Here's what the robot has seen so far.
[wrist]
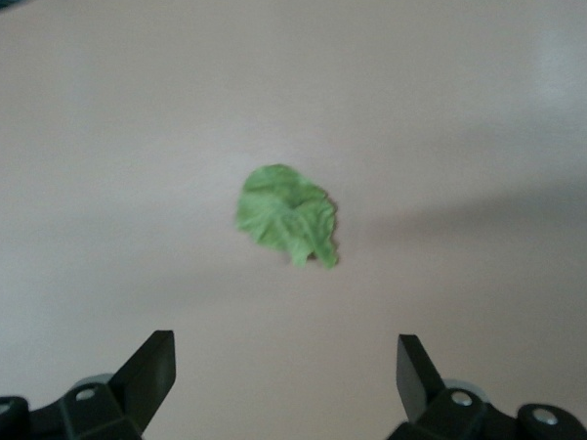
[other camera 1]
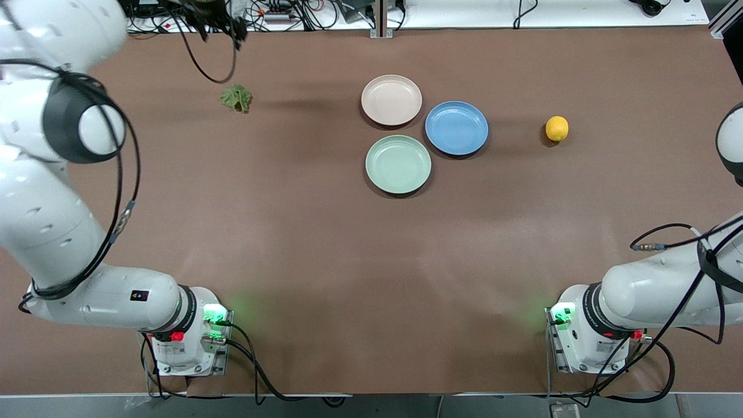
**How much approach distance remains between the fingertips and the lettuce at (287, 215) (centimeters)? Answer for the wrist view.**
23.4cm.

